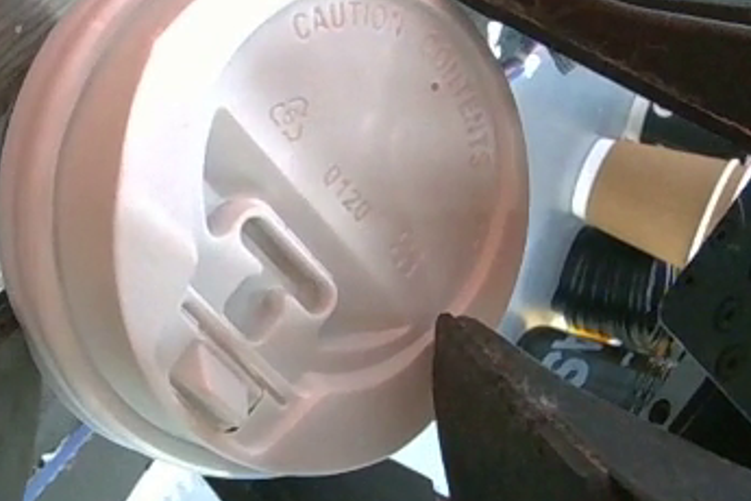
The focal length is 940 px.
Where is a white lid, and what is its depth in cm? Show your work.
Pixel: (260, 186)
Opposite edges: (24, 83), (493, 318)
Apparent span = √((493 - 24)² + (318 - 83)²) = 525 px
Actual span ≈ 8.2 cm
Depth = focal length × actual span / apparent span = 940 × 8.2 / 525 = 14.7 cm
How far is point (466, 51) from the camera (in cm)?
14.7
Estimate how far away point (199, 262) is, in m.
0.129
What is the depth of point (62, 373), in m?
0.132
